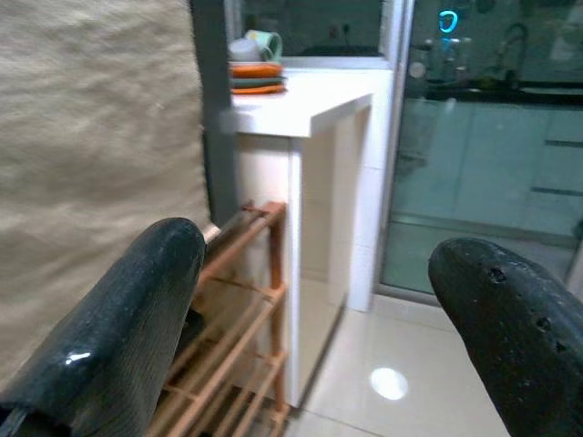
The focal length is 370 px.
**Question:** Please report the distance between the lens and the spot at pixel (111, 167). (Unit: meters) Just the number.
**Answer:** 0.308

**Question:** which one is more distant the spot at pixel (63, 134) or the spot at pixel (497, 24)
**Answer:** spot at pixel (497, 24)

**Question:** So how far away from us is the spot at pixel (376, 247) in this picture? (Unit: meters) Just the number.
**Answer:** 1.125

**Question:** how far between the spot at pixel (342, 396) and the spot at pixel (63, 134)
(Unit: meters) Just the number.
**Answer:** 0.942

